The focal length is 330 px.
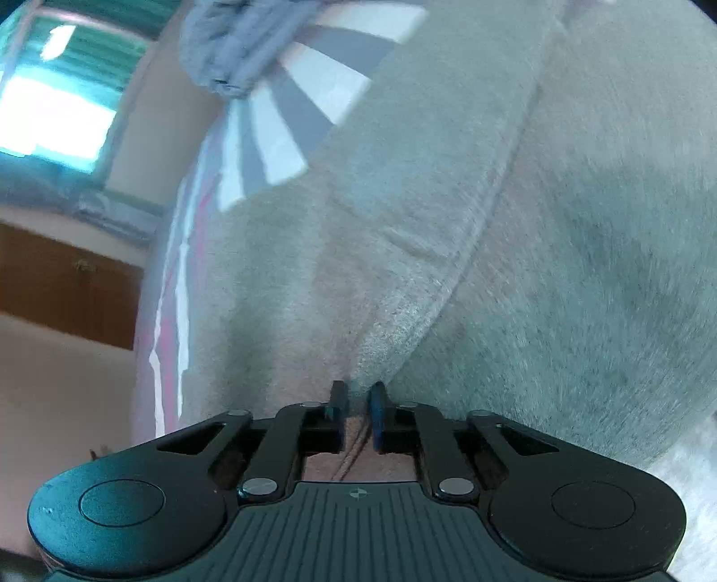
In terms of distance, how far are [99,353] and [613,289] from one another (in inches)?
126.46

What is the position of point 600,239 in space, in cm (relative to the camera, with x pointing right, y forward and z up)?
(8.9, 9.6, 2.8)

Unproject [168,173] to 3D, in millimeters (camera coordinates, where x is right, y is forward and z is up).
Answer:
(-1021, 1502, 787)

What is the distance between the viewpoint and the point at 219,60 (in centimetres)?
51.3

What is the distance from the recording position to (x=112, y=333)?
7.185ft

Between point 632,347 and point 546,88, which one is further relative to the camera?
point 546,88

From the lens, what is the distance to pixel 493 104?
15.0 centimetres

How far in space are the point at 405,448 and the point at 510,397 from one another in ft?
0.15

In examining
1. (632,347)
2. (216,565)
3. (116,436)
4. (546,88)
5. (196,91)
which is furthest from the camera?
(116,436)

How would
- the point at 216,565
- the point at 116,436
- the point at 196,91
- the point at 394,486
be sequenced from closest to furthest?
the point at 216,565
the point at 394,486
the point at 196,91
the point at 116,436

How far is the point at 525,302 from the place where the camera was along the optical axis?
114mm

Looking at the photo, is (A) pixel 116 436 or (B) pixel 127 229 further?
(A) pixel 116 436

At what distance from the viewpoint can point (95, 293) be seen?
1.86m

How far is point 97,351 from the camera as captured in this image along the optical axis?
228.2cm

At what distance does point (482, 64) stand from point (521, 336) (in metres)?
0.18

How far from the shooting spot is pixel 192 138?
1416 millimetres

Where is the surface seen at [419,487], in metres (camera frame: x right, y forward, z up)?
(0.013, 0.060, -0.034)

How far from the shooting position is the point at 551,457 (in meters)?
0.06

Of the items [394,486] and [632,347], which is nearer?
[394,486]

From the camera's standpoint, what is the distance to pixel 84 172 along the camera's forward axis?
129.6 centimetres

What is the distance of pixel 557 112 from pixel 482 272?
100mm

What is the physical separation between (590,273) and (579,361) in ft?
0.10

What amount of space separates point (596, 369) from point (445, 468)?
0.07m
